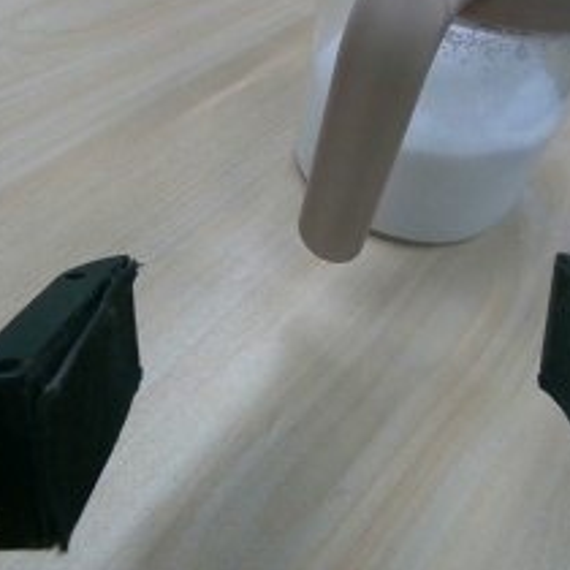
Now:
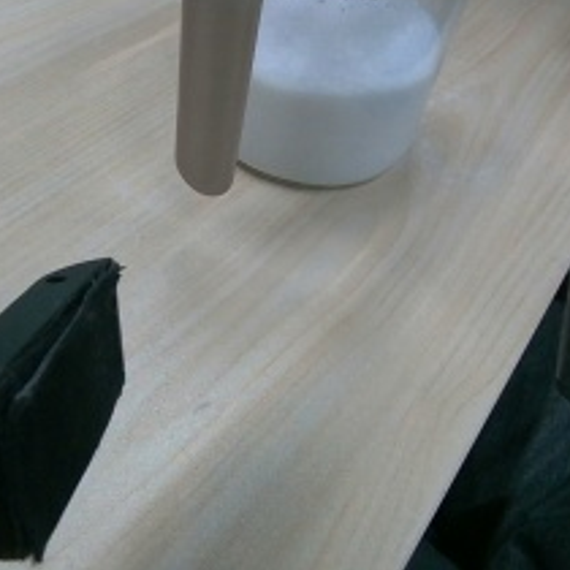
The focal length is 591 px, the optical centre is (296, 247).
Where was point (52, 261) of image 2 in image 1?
[165, 329]
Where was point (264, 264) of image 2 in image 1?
[382, 330]
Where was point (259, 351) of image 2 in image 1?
[389, 428]
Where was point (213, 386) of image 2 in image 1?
[346, 470]
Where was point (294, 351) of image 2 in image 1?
[425, 428]
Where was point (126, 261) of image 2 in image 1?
[240, 328]
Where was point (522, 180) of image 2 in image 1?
out of view
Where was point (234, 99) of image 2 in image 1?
[381, 168]
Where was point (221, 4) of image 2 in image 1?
[384, 74]
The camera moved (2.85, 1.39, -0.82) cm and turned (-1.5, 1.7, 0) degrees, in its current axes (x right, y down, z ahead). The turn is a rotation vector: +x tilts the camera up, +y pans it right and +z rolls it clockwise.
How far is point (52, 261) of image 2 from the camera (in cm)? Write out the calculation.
Match in image 1: (165, 329)
Lens distortion: small
Without the rotation = (165, 329) rotated by (1.5, -1.7, 0) degrees = (147, 314)
Shift in x = 147 − 52 = 95 px
Pixels from centre = 147 − 296 = -149 px
Depth = (focal length × move right − pixels from centre × move ahead) / shift = (591 × 2.85 − (-149) × (-0.82)) / 95 = (1684.35 − 122.18) / 95 = 1562.17 / 95 = 16.4 cm
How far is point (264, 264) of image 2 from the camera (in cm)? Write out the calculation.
Match in image 1: (382, 330)
Lens distortion: small
Without the rotation = (382, 330) rotated by (1.5, -1.7, 0) degrees = (364, 314)
Shift in x = 364 − 264 = 100 px
Pixels from centre = 364 − 296 = 68 px
Depth = (focal length × move right − pixels from centre × move ahead) / shift = (591 × 2.85 − 68 × (-0.82)) / 100 = (1684.35 − (-55.76)) / 100 = 1740.11 / 100 = 17.4 cm
